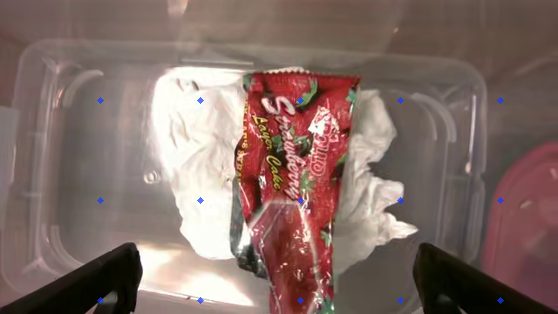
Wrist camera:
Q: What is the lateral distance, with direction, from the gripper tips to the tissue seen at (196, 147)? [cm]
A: 5.2 to the left
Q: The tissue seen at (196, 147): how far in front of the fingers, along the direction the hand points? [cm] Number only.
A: 9.4
